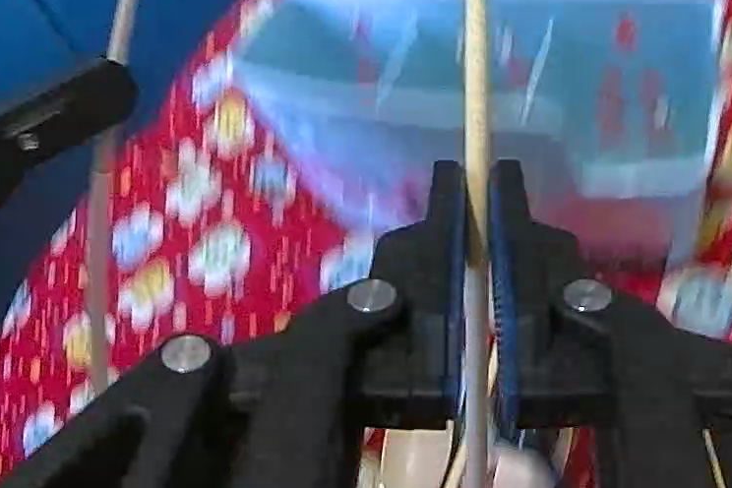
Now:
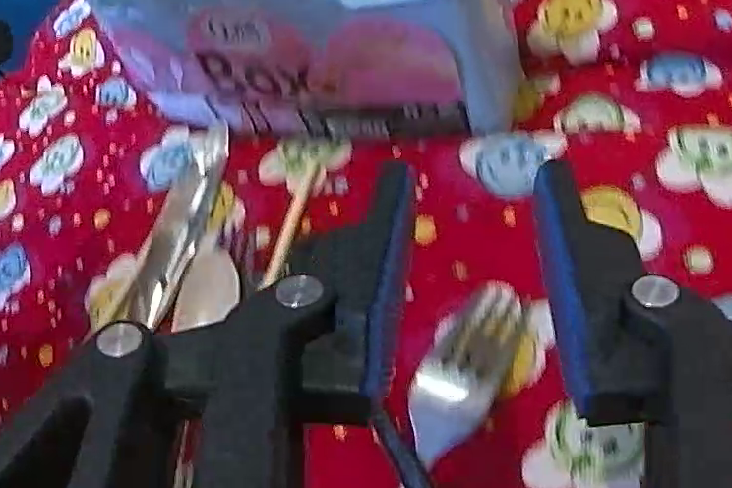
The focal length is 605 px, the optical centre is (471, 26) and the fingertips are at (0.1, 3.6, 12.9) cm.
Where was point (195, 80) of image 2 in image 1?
[392, 205]
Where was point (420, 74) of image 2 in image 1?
[636, 230]
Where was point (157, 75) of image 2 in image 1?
[348, 193]
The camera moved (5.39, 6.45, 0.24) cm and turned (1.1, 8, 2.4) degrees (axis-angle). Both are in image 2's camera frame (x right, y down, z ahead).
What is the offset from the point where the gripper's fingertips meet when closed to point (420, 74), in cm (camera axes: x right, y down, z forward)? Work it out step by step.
Same point in image 1: (636, 230)
Lens distortion: too large to triangulate
Estimated depth: about 21.9 cm
Right of the camera = (x - centre x) * depth / focal length = (420 - 471) * 21.9 / 605 = -1.8 cm
Down from the camera = (y - centre y) * depth / focal length = (74 - 26) * 21.9 / 605 = 1.7 cm
From the fingertips = (right, down, depth) - fingertips = (-1.8, 1.7, 21.9) - (0.1, 3.6, 12.9) = (-1.9, -1.9, 9.0) cm
Would closing now pinch that exact spot? no
